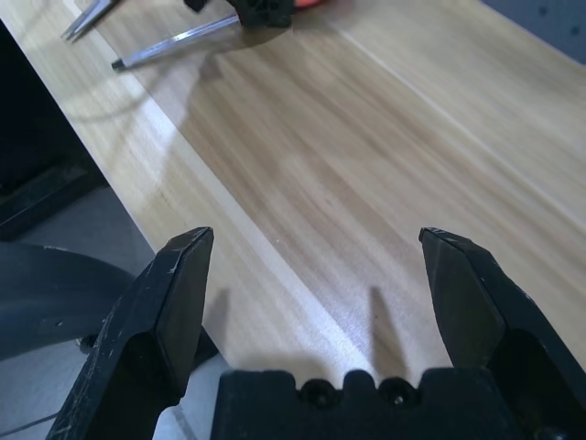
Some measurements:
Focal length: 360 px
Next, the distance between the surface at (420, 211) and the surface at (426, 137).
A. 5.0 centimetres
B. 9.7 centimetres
A
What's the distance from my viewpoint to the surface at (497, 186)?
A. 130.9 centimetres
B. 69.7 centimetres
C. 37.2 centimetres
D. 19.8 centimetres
D
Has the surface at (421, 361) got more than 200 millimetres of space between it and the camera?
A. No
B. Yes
A
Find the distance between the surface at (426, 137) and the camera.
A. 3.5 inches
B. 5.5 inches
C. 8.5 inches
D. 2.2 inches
C
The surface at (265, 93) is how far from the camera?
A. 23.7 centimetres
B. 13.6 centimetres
A
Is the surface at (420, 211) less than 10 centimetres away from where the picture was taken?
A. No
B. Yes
A
